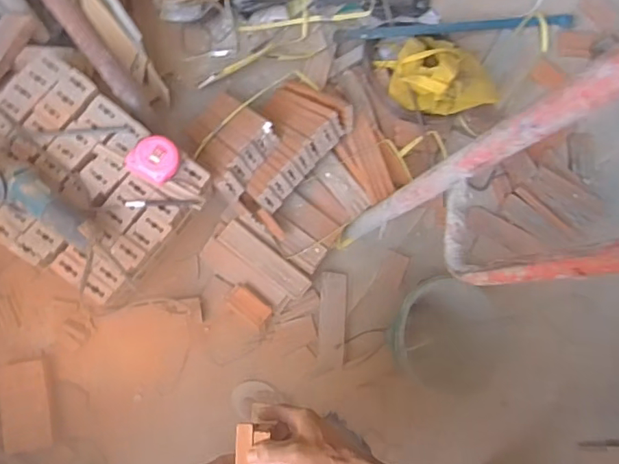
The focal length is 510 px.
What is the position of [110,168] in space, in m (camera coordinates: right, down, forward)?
(-0.397, -0.123, 1.002)

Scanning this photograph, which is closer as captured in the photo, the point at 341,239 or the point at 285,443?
the point at 285,443

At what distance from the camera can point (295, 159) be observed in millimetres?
1119

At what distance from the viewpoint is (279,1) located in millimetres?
1360

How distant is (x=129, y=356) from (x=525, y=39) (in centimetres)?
134.1

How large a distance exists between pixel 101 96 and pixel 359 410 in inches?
35.59

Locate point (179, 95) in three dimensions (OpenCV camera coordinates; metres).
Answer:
(-0.326, -0.337, 1.277)

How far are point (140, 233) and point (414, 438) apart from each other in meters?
0.807

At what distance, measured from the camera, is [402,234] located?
133.7cm

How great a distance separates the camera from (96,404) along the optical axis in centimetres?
110.8

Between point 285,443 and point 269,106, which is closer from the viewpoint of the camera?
point 285,443

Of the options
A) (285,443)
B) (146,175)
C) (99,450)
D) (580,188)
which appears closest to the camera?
(285,443)

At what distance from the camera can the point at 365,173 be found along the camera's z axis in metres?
1.204

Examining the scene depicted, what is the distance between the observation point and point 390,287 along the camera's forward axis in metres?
1.313

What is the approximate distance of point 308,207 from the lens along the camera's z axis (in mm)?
1211

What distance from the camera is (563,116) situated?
0.537 m

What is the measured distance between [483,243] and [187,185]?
782mm

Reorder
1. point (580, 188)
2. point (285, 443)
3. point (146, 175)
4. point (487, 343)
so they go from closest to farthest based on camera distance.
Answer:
point (285, 443) < point (146, 175) < point (487, 343) < point (580, 188)

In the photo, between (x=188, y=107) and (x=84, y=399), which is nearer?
(x=84, y=399)

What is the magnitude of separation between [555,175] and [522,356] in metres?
0.486

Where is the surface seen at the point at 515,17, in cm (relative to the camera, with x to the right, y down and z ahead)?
(55.8, -57.9, 144.2)

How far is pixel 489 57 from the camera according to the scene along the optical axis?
147.1 cm

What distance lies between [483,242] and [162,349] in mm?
858
